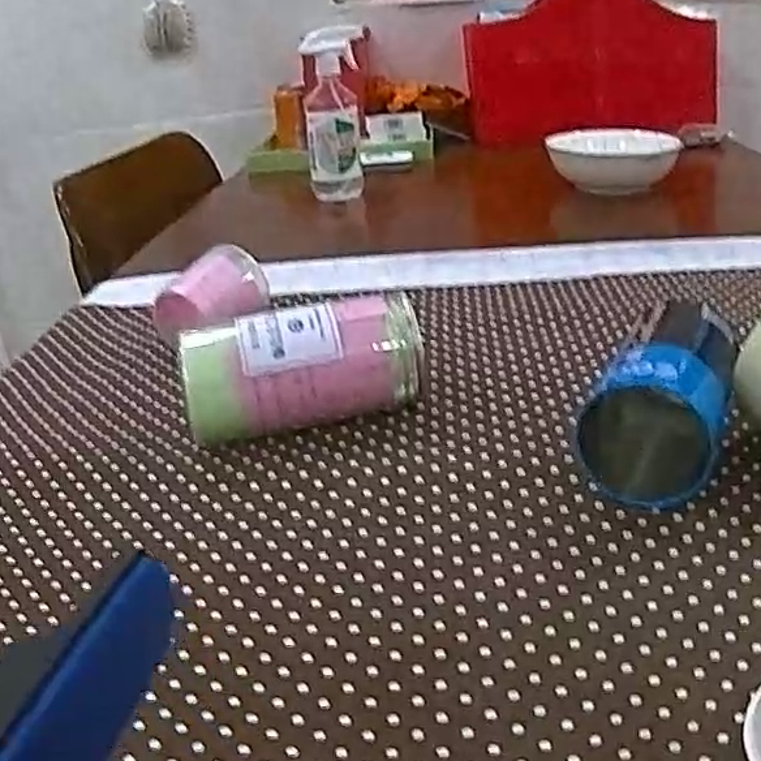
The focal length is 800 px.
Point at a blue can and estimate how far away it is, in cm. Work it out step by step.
Location: (650, 428)
Opposite edges: (594, 388), (726, 418)
Size in the image = sqrt((726 - 594)^2 + (418 - 388)^2) = 135 px
True size ≈ 6.2 cm
Distance = focal length * true size / size in the image = 800 * 6.2 / 135 = 36.7 cm
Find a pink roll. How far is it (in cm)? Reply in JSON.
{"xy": [223, 286], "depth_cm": 55.3}
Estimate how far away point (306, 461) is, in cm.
42.1
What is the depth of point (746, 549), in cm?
33.5
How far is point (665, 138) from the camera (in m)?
1.00
